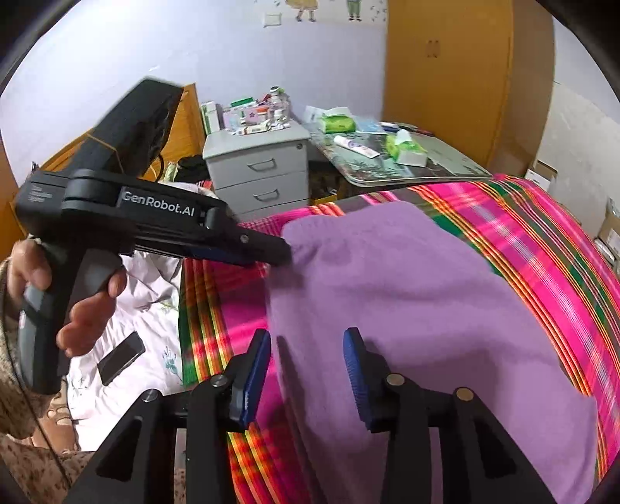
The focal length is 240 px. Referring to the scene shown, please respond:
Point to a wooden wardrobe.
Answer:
(445, 78)

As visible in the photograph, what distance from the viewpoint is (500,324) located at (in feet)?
0.412

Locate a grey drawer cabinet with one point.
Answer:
(260, 163)

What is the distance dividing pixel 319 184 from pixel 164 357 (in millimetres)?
1085

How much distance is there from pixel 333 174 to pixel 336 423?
4.192 feet

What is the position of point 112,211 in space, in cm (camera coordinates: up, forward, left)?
(2.5, 7.1, 8.1)

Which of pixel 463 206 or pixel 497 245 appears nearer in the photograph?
pixel 497 245

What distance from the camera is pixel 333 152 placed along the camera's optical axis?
2.183 ft

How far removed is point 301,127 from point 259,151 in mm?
216

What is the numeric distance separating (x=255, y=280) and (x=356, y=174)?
487 millimetres

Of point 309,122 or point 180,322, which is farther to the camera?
point 309,122

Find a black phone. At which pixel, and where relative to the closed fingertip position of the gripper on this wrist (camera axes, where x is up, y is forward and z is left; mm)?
(119, 356), offset (-172, 293, 464)

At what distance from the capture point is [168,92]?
0.092 meters

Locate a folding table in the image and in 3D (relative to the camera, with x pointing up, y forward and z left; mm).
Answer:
(438,163), at (365, 648, -437)

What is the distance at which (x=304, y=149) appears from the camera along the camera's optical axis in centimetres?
83.5

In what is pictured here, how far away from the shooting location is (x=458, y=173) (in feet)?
1.994

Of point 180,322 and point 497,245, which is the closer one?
point 180,322

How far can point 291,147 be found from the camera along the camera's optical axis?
81.6 cm

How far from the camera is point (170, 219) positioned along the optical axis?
8.7cm

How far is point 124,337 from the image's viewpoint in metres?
0.462

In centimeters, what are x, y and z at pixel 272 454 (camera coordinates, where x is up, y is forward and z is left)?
(-10.8, 10.9, 2.1)
